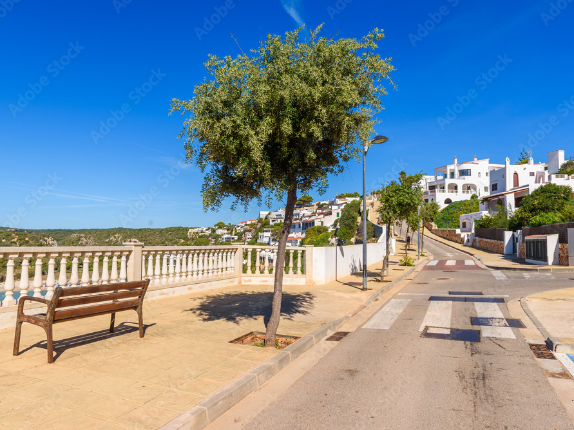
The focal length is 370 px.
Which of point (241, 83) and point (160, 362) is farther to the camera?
point (241, 83)

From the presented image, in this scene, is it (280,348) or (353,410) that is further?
(280,348)

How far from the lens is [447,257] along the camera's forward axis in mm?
34699

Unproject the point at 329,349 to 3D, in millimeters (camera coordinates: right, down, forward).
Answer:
(755, 2371, 6564)

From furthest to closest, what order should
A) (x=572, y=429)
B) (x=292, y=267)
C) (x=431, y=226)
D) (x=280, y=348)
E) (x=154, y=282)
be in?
(x=431, y=226), (x=292, y=267), (x=154, y=282), (x=280, y=348), (x=572, y=429)

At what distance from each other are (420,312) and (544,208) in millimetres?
35858

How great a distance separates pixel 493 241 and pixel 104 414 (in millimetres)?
44618

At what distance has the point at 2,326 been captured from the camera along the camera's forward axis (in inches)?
258

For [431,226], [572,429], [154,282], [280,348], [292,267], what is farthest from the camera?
[431,226]

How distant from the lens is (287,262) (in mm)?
15562

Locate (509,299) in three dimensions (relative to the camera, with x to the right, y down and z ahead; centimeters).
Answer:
(702, 265, 1156)

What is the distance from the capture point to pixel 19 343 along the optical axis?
5.59m

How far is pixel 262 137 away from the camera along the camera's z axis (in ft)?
18.8

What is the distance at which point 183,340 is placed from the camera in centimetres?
632

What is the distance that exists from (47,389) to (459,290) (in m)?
13.4

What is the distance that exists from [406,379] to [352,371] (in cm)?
76

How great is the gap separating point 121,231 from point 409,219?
1640 cm

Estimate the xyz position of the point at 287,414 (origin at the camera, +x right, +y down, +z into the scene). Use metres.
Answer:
(0.01, 2.12, 3.95)

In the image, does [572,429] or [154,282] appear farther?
[154,282]

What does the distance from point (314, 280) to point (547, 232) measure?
937 inches

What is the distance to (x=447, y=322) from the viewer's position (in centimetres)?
849

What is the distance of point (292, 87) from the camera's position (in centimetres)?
587

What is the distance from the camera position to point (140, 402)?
3882 mm
